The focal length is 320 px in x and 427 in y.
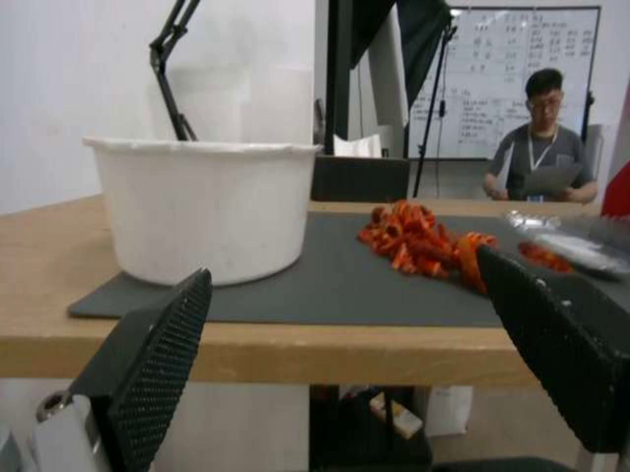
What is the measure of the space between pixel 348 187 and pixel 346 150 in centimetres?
9.8

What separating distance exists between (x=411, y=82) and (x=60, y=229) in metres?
1.285

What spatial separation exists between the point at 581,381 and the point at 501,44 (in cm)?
309.1

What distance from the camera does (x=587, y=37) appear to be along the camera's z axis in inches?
98.73

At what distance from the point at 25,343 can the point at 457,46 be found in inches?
116.00

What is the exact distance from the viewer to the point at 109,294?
0.248 metres

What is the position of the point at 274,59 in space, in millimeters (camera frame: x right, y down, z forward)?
(-100, -336, 790)

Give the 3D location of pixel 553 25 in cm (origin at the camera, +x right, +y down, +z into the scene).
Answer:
(189.6, -128.2, 249.8)

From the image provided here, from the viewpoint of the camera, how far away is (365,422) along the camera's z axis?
3.958 feet

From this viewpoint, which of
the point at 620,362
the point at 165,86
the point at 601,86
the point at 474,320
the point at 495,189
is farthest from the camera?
the point at 601,86

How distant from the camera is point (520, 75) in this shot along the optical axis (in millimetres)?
2568

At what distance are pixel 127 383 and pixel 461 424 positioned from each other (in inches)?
54.38

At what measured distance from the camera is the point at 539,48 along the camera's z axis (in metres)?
2.528

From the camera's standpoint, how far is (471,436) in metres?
1.198

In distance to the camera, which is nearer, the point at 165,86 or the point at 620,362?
the point at 620,362

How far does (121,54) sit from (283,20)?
1.352 feet

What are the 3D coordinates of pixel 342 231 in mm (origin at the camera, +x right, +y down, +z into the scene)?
(40, -9, 456)

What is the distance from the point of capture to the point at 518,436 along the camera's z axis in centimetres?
119.5

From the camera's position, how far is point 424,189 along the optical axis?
284.5cm

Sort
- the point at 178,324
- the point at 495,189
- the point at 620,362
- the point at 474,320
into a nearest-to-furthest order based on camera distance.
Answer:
the point at 620,362
the point at 178,324
the point at 474,320
the point at 495,189

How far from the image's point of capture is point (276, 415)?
3.192ft

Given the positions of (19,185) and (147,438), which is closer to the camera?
(147,438)

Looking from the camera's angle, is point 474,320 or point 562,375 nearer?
point 562,375
